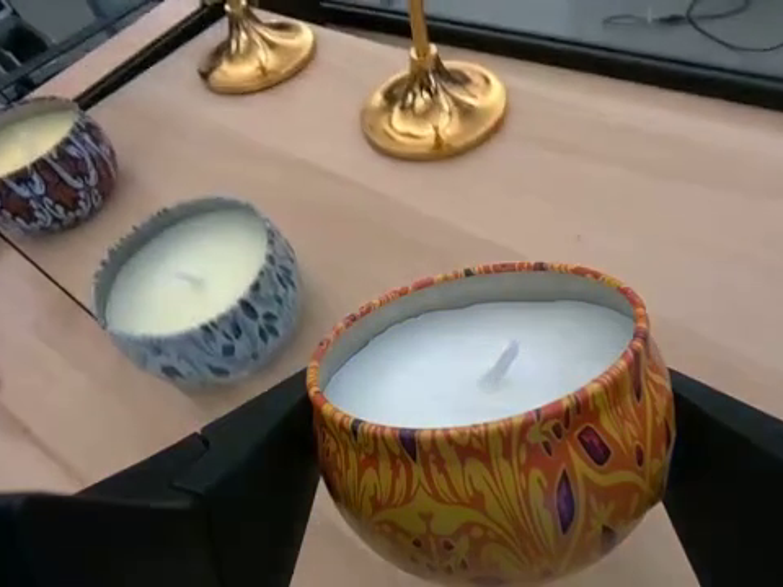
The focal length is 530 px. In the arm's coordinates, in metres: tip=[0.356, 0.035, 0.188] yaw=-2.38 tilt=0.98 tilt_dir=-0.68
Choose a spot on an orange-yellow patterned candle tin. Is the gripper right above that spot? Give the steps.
Orange-yellow patterned candle tin: pixel (491, 383)
Where the gripper would land: (477, 386)
Error right in the image ≈ 0.004 m
Error up in the image ≈ -0.008 m
Image right, in the arm's axes = (cos(yaw), sin(yaw)) = (cos(-2.38), sin(-2.38)) = (-0.724, -0.690)
Image up, in the arm's axes = (-sin(yaw), cos(yaw)) = (0.690, -0.724)
Move = error right × image right + error up × image up = 0.004 × (-0.724, -0.690) + (-0.008) × (0.690, -0.724) = (-0.008, 0.003) m
Goal = tip + move = (0.356, 0.035) + (-0.008, 0.003) = (0.348, 0.038) m
Length of the move = √((-0.008)² + 0.003²) = 0.009 m
Lined up (within 0.02 m)? 0.009 < 0.02, so yes
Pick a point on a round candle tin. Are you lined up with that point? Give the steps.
Round candle tin: pixel (212, 353)
Where the gripper would land: (477, 386)
Error right in the image ≈ -0.078 m
Error up in the image ≈ 0.028 m
Image right, in the arm's axes = (cos(yaw), sin(yaw)) = (cos(-2.38), sin(-2.38)) = (-0.724, -0.690)
Image up, in the arm's axes = (-sin(yaw), cos(yaw)) = (0.690, -0.724)
Move = error right × image right + error up × image up = -0.078 × (-0.724, -0.690) + 0.028 × (0.690, -0.724) = (0.076, 0.034) m
Goal = tip + move = (0.356, 0.035) + (0.076, 0.034) = (0.432, 0.069) m
Length of the move = √(0.076² + 0.034²) = 0.083 m
Lined up (within 0.02 m)? 0.083 ≥ 0.02, so no
